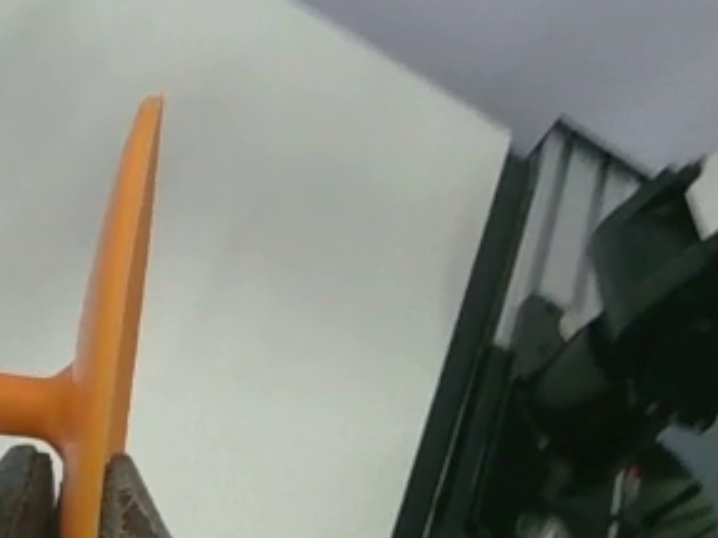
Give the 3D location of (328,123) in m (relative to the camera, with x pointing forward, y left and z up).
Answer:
(0.704, 0.022, 0.091)

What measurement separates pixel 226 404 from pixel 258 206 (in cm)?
14.8

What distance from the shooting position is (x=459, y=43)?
0.816m

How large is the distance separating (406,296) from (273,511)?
0.613 feet

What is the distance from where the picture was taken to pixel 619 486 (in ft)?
1.948

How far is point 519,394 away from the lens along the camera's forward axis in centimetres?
59.4

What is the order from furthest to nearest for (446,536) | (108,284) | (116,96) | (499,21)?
(499,21), (116,96), (446,536), (108,284)

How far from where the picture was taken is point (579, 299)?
709 mm

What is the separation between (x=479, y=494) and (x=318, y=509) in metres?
0.089

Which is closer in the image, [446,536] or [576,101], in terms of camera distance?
[446,536]

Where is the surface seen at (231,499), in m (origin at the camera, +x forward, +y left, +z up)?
(0.463, 0.055, -0.099)

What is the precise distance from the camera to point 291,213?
0.619 metres

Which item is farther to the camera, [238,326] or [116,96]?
[116,96]

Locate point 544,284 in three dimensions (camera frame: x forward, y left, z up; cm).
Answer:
(70.1, -10.8, -1.1)

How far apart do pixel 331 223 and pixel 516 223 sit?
0.152m

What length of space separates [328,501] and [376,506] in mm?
25

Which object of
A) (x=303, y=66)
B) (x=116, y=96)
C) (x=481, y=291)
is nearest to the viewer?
(x=116, y=96)

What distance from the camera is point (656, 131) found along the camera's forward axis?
0.828 m

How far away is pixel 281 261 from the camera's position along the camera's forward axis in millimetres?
587

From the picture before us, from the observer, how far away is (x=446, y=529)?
51.4 cm

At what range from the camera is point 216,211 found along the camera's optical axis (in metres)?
0.588

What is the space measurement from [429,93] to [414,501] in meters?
0.359

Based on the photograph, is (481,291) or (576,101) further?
(576,101)
